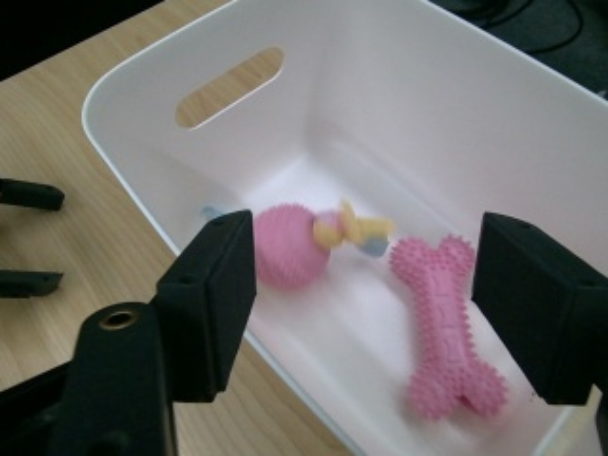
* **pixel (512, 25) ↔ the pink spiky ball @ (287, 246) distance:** 57.3 in.
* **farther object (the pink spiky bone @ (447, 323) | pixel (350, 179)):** Pixel (350, 179).
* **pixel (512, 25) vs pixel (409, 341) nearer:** Pixel (409, 341).
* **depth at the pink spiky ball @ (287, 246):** 10.4 in.
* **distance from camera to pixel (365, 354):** 10.7 in.
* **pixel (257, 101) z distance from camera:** 11.1 in.
